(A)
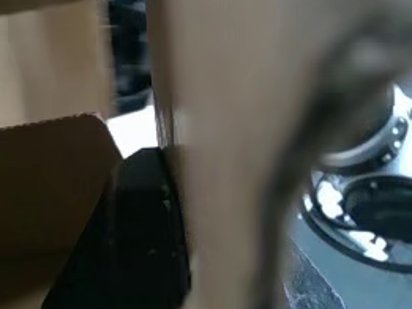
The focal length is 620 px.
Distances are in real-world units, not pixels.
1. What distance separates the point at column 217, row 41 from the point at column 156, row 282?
I get 2.7 centimeters.
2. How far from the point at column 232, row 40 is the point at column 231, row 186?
Around 1.4 centimeters, point to point.
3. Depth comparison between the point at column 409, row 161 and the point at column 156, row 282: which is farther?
The point at column 409, row 161 is the more distant one.
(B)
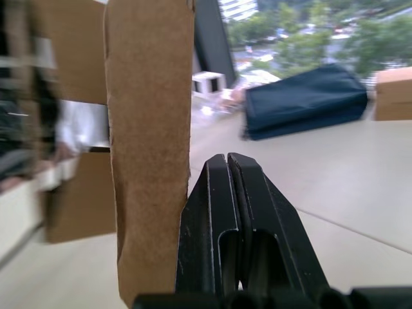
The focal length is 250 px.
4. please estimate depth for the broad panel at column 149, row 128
Close to 8.1 centimeters.
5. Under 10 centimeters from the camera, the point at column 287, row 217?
Yes
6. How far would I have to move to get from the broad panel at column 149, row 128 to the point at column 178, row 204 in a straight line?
~2.7 centimeters
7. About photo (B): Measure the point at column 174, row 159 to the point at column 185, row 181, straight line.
Around 0.8 centimeters.
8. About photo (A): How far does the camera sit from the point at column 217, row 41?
Approximately 6.5 centimeters.
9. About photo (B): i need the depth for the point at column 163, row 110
I'd estimate 8.1 centimeters.
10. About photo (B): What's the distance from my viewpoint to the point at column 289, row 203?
It's roughly 6.8 centimeters from the lens.
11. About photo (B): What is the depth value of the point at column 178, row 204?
The depth is 8.3 centimeters.
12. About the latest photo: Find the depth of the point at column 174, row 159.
Its depth is about 8.3 centimeters.
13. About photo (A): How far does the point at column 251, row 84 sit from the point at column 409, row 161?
That's roughly 35.6 centimeters.
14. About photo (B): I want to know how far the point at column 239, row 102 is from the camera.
That's 62.7 centimeters.
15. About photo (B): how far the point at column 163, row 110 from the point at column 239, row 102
My estimate is 56.6 centimeters.
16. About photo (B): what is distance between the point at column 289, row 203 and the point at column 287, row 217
That's roughly 0.6 centimeters.
